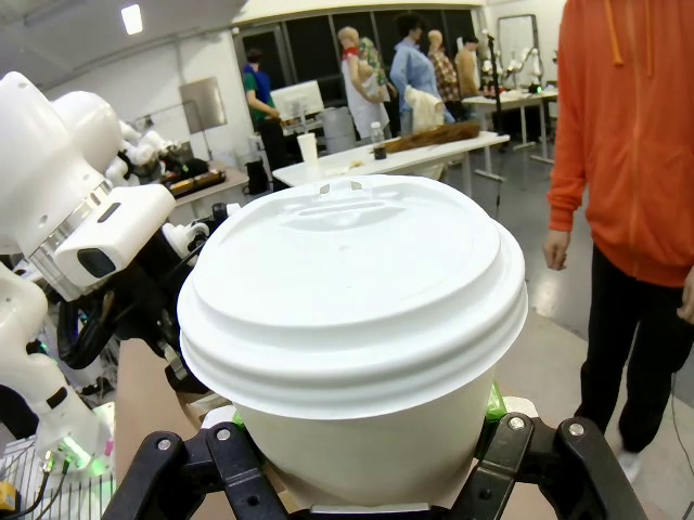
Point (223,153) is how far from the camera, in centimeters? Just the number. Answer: 562.6
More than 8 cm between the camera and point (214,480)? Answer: Yes
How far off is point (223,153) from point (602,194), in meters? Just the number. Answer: 5.713
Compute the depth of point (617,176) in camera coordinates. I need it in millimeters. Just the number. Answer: 622
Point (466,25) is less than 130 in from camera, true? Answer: No
